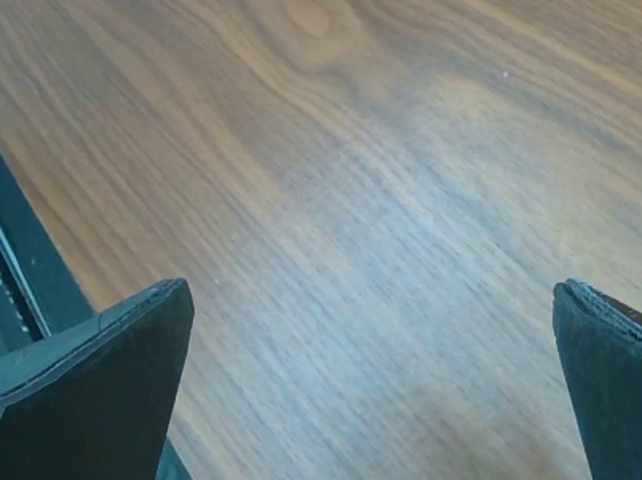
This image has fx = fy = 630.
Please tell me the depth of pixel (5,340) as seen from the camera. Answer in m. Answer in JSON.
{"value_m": 0.304}
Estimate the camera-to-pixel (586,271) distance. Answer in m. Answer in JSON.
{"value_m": 0.231}
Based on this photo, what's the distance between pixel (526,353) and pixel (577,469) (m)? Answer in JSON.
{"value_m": 0.043}
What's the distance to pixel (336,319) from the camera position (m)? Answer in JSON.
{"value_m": 0.257}
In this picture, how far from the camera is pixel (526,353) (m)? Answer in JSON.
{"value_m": 0.227}
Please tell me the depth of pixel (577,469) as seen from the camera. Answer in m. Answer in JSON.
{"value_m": 0.207}
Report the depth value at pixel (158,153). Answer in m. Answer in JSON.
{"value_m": 0.323}
